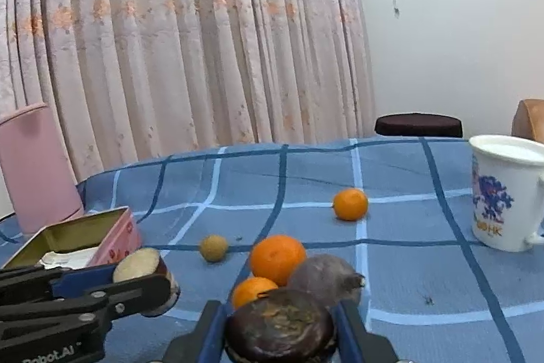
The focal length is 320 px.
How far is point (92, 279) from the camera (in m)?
0.172
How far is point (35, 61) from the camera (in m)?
0.763
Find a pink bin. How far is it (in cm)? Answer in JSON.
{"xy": [36, 169], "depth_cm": 42.4}
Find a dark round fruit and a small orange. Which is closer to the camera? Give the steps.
Dark round fruit: at (282, 336), depth ≈ 10.5 cm
Small orange: at (352, 202), depth ≈ 34.4 cm
Comparison: 10.5 < 34.4
Closer: dark round fruit
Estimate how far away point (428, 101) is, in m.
2.180
